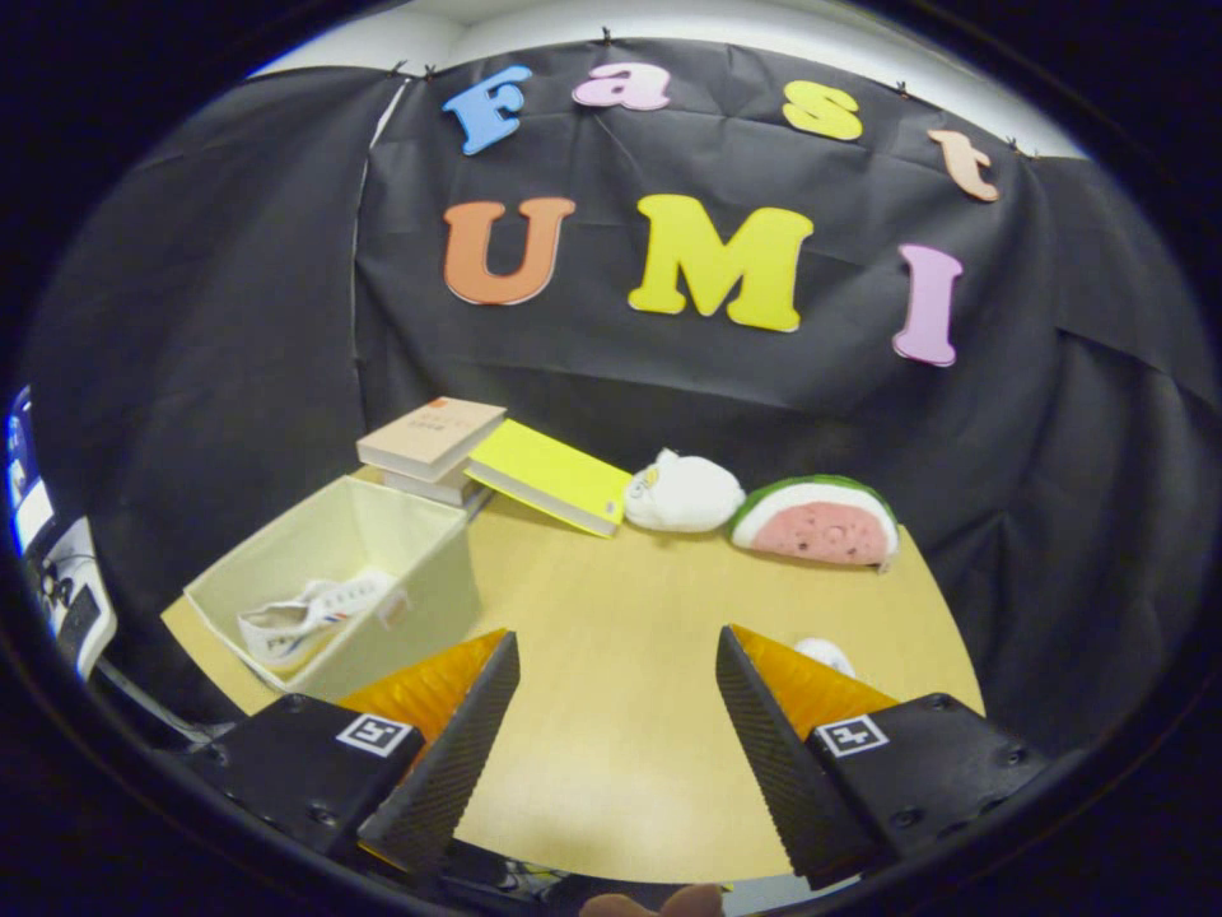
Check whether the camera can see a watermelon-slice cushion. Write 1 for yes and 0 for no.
1
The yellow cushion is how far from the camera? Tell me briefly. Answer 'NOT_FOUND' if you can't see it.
NOT_FOUND
